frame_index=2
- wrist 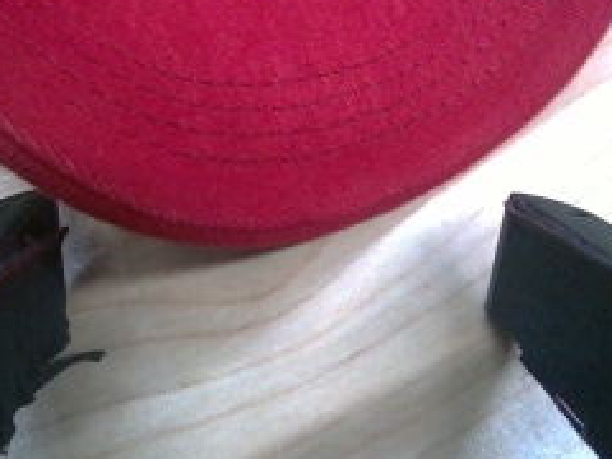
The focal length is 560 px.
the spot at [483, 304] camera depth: 11 centimetres
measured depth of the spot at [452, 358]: 10 centimetres
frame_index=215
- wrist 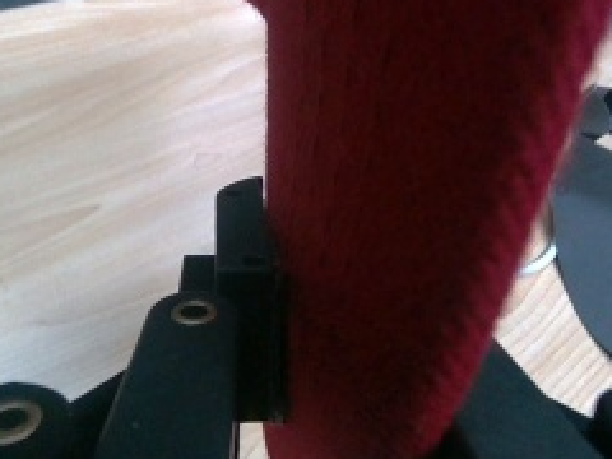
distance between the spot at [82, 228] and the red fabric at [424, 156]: 26 centimetres
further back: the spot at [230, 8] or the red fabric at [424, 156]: The spot at [230, 8]
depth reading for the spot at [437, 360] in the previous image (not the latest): 10 centimetres
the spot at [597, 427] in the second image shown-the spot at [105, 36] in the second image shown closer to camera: The spot at [597, 427] in the second image shown
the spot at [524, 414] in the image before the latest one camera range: 10 centimetres
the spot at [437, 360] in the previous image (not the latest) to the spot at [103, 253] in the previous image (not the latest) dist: 6 centimetres
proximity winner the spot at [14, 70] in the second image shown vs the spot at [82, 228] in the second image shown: The spot at [82, 228] in the second image shown
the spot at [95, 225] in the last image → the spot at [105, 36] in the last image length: 17 centimetres
